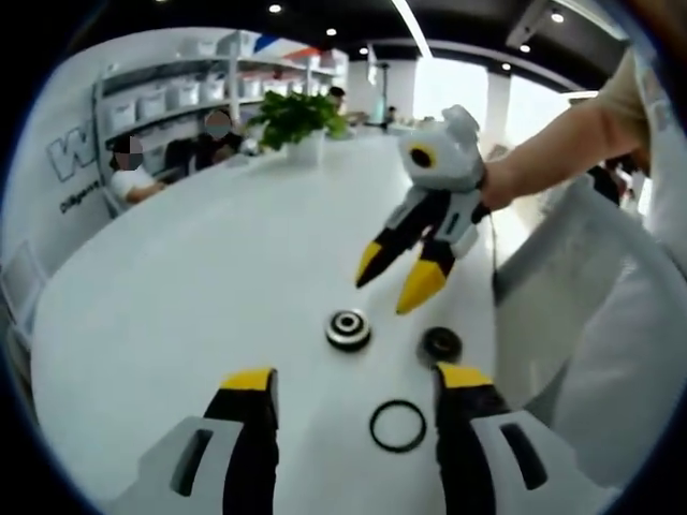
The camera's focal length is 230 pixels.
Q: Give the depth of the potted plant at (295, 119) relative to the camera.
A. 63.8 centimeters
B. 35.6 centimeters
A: A
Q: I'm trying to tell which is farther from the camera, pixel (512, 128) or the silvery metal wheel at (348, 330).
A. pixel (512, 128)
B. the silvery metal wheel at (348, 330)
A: A
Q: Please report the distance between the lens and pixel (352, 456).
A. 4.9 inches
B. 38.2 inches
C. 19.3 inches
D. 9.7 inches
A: A
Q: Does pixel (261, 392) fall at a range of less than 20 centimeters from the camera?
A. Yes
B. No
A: A
